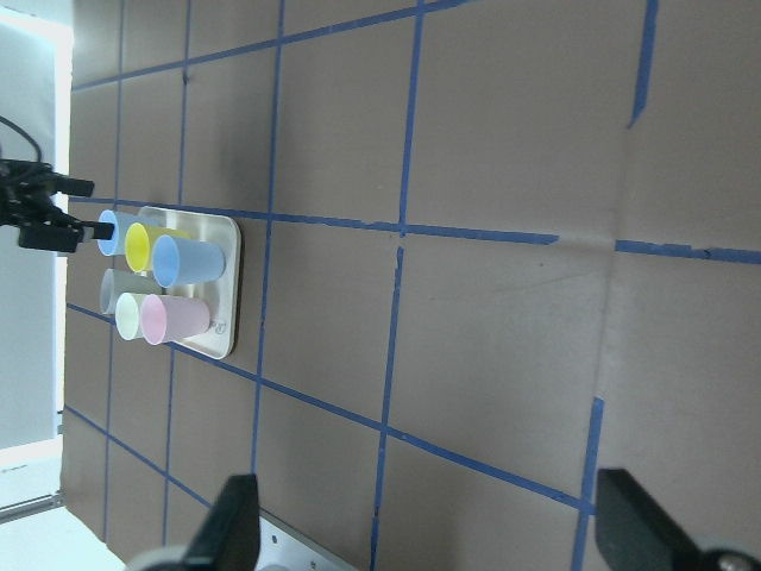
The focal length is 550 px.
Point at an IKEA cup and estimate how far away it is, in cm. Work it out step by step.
Pixel: (183, 262)
Endpoints: (188, 239), (188, 283)
Span in the image = 283 - 239 = 44 px
Actual span ~ 6.5 cm
Depth = focal length * actual span / span in the image = 550 * 6.5 / 44 = 81.2 cm
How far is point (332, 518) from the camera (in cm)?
71.9
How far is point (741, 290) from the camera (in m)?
0.421
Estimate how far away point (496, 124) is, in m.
0.551
